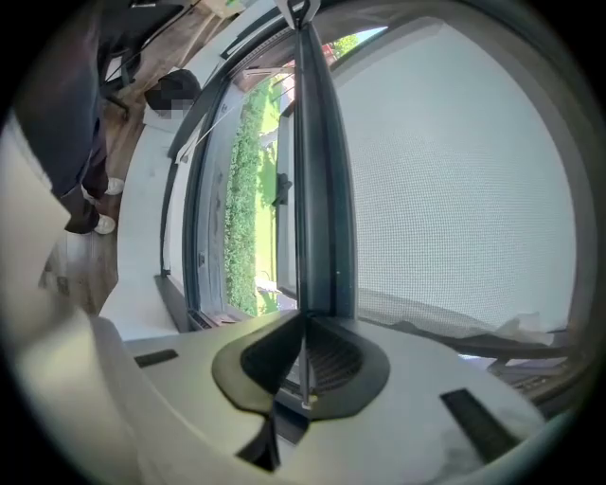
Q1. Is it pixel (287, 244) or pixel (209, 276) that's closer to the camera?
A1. Pixel (209, 276).

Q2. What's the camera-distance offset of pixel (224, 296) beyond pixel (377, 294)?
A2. Roughly 11.6 centimeters.

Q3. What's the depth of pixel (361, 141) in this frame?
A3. Roughly 30.7 centimeters.

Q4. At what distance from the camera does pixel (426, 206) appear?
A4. Roughly 20.9 centimeters.

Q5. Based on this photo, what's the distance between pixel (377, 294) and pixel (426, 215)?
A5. Roughly 18.4 centimeters.

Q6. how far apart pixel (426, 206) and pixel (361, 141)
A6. Roughly 22.7 centimeters.

